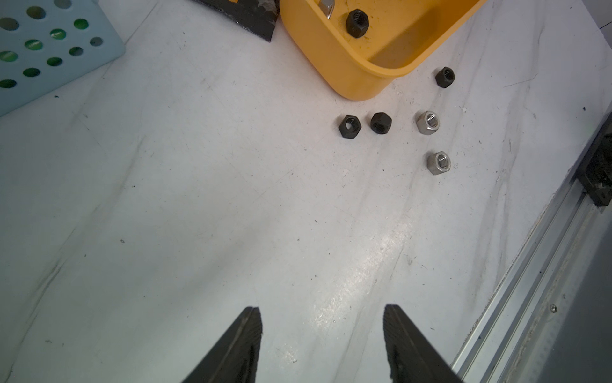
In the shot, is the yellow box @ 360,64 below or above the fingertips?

above

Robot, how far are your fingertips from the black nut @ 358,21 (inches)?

11.3

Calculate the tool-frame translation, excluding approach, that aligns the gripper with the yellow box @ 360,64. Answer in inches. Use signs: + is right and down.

[+1.5, -3.8]

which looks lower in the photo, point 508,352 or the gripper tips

point 508,352

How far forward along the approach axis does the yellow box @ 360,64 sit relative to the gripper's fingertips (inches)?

5.5

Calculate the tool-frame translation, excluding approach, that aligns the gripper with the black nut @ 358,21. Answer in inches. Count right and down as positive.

[+2.0, -5.5]

